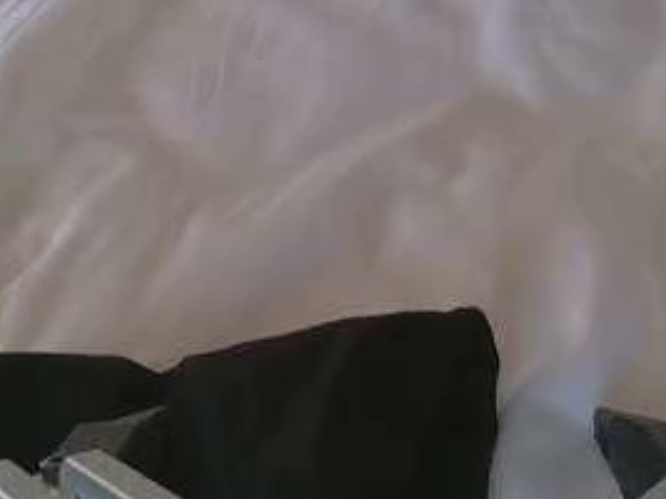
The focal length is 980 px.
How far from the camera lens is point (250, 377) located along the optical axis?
0.231 m

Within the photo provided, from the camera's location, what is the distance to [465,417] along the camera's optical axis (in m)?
0.220

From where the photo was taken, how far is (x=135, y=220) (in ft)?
1.182

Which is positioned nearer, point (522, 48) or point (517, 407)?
point (517, 407)

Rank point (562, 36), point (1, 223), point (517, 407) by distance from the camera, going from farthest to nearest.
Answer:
point (1, 223) → point (562, 36) → point (517, 407)

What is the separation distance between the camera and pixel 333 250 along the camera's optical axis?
303 millimetres

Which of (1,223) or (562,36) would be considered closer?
(562,36)

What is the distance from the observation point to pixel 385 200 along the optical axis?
313 mm

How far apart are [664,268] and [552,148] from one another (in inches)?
2.82

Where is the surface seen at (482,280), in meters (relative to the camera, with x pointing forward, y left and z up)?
(0.266, -0.041, -0.008)

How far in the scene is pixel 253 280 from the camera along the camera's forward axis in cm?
30.7

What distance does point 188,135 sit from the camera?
1.317 feet

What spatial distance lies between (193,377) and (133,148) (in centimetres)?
19.2

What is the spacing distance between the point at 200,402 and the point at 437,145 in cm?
13.5

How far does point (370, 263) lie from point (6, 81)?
0.952 feet

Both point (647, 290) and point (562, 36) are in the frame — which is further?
point (562, 36)

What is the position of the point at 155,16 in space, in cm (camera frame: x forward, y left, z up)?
(51.3, 9.4, 12.4)

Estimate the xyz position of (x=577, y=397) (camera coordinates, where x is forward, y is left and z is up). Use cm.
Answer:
(22.2, -5.5, -3.3)

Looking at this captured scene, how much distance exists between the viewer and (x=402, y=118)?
0.349 metres

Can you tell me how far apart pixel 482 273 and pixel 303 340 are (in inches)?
2.41

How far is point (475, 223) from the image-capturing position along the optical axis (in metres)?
0.288

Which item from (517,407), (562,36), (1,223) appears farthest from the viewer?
(1,223)

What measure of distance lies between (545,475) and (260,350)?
7.2 cm
